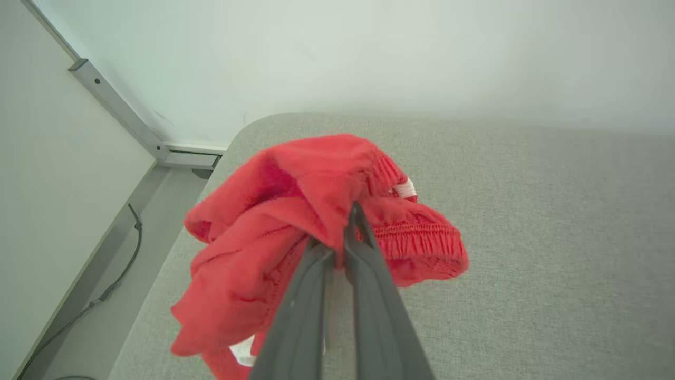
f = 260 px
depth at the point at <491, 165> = 29 cm.
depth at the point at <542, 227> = 24 cm.
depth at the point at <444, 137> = 34 cm.
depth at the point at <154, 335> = 25 cm.
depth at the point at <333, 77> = 49 cm.
